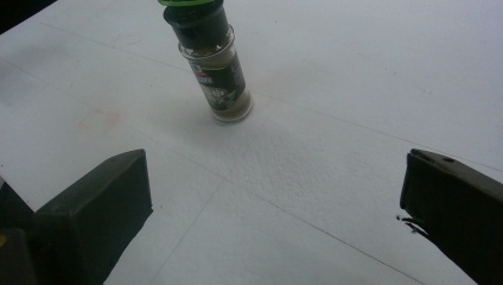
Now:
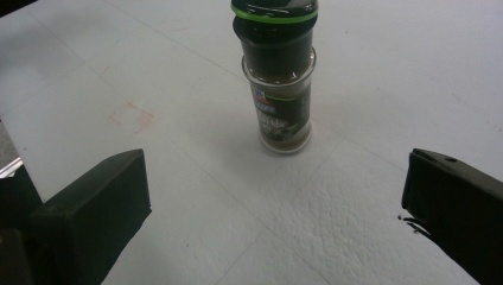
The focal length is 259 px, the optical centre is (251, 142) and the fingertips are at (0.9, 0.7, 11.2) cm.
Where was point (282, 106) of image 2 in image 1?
[217, 75]
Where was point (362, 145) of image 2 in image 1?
[294, 103]
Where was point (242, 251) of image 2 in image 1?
[206, 200]
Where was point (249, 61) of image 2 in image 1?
[182, 41]
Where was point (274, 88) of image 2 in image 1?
[205, 59]
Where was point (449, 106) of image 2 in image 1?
[358, 63]
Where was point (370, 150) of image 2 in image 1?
[301, 105]
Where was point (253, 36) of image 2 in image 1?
[178, 19]
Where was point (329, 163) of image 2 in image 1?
[269, 121]
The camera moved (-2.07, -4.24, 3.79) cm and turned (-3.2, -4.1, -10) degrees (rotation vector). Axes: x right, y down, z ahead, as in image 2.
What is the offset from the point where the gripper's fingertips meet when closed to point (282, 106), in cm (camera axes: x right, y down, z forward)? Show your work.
In image 1: (217, 75)
Lens distortion: small
With the camera's turn undone = (217, 75) rotated by (3.2, 4.1, 10) degrees = (249, 56)
Shift in y = 56 - 106 = -50 px
Pixels from centre = 56 - 142 = -86 px
Depth = (focal length · move down - pixels from centre · move ahead) / shift = (259 · (-4.24) - (-86) · 3.79) / (-50) = (-1098.16 - (-325.94)) / (-50) = -772.22 / (-50) = 15.4 cm
Right of the camera = (x - centre x) · depth / focal length = (282 - 251) · 15.4 / 259 = 1.8 cm
Down from the camera = (y - centre y) · depth / focal length = (106 - 142) · 15.4 / 259 = -2.1 cm
Offset = (right, down, depth) - fingertips = (1.8, -2.1, 15.4) - (0.9, 0.7, 11.2) = (0.9, -2.8, 4.2) cm
Between the fingers? no
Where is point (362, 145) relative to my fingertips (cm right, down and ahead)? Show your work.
In image 1: (294, 103)
Lens distortion: small
With the camera's turn undone = (294, 103) rotated by (3.2, 4.1, 10) degrees = (321, 97)
Shift in y = 97 - 145 = -48 px
Pixels from centre = 97 - 142 = -45 px
Depth = (focal length · move down - pixels from centre · move ahead) / shift = (259 · (-4.24) - (-45) · 3.79) / (-48) = (-1098.16 - (-170.55)) / (-48) = -927.61 / (-48) = 19.3 cm
Right of the camera = (x - centre x) · depth / focal length = (362 - 251) · 19.3 / 259 = 8.3 cm
Down from the camera = (y - centre y) · depth / focal length = (145 - 142) · 19.3 / 259 = 0.2 cm
Offset = (right, down, depth) - fingertips = (8.3, 0.2, 19.3) - (0.9, 0.7, 11.2) = (7.4, -0.5, 8.1) cm
Between the fingers? no
